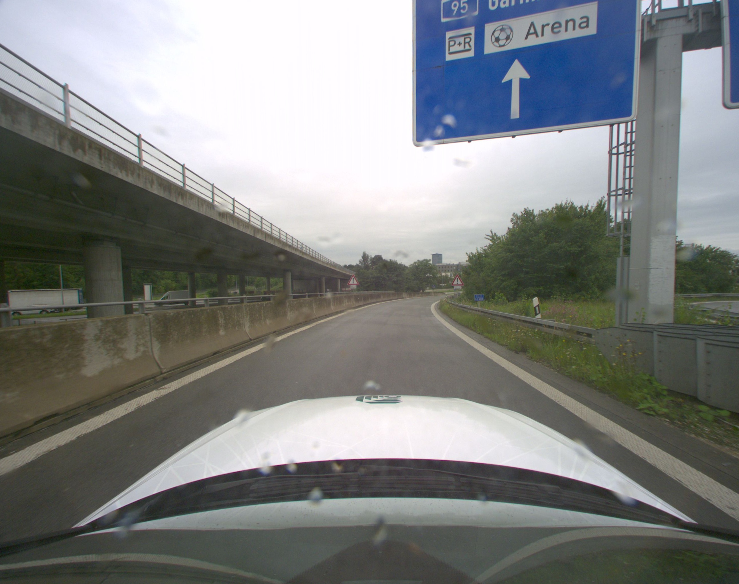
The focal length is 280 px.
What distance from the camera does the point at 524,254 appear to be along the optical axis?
2131 cm

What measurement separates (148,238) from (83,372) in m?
13.7

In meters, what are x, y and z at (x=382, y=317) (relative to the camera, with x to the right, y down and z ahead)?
(0.41, 1.41, 14.50)

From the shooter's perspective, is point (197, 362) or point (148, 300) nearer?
point (197, 362)

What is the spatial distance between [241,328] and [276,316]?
90.9 inches

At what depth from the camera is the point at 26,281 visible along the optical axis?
178 ft

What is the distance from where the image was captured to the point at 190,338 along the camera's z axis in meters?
5.51

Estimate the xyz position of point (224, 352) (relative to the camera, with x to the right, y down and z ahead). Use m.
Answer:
(-3.44, 1.40, 6.31)

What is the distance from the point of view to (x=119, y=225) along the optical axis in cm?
1235

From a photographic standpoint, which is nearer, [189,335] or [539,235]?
[189,335]

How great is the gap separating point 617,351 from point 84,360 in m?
7.52

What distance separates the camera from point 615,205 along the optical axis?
305 inches

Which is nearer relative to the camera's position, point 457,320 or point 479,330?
point 479,330

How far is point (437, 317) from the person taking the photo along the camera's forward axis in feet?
49.8

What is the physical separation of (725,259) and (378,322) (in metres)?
50.2

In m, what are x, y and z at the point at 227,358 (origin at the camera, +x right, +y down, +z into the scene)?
(-3.07, 1.41, 5.78)

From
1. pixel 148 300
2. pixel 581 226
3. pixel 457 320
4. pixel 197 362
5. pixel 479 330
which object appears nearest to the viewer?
pixel 197 362

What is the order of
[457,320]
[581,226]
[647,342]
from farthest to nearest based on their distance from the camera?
[581,226] > [457,320] > [647,342]

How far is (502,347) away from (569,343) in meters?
1.60

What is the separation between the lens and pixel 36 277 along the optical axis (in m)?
56.1

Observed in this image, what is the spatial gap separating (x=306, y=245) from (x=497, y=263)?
2406cm

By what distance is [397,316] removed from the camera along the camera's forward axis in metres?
15.1

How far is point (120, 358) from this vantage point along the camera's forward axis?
4.05m
